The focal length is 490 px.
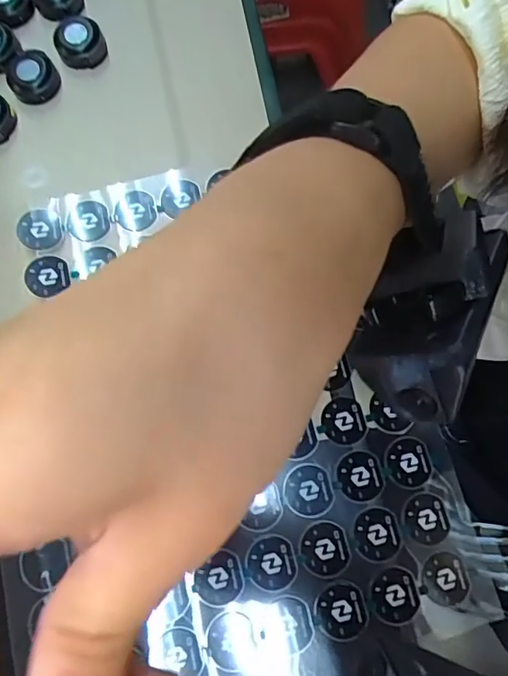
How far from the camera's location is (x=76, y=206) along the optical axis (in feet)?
0.936

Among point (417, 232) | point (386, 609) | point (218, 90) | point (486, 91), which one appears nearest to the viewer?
point (417, 232)

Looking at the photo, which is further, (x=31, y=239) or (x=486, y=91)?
(x=31, y=239)

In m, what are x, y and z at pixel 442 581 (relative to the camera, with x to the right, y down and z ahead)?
(0.094, 0.121, 0.246)

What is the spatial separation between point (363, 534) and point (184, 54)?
0.311m

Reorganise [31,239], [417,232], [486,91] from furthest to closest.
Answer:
[31,239], [486,91], [417,232]

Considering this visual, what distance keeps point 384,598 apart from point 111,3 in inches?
15.19

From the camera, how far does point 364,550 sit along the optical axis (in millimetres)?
247

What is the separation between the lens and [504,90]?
0.185 metres

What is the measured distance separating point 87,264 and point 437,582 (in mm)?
249

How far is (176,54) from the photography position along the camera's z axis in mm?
324

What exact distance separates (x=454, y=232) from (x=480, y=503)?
29.7 cm

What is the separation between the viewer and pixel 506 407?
0.317 meters

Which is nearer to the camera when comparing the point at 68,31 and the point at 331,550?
the point at 331,550

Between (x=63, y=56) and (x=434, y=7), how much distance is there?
0.727 ft

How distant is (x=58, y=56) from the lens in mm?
305

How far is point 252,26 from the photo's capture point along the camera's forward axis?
1.018 feet

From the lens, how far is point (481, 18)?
0.597 feet

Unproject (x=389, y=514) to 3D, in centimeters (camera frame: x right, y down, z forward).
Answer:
(6.9, 9.0, 25.1)

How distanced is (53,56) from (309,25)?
1.725 ft

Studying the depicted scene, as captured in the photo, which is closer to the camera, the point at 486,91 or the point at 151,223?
the point at 486,91

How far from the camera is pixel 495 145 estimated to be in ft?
0.639

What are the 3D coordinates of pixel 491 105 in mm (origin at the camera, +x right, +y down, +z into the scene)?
(91, -89, 189)
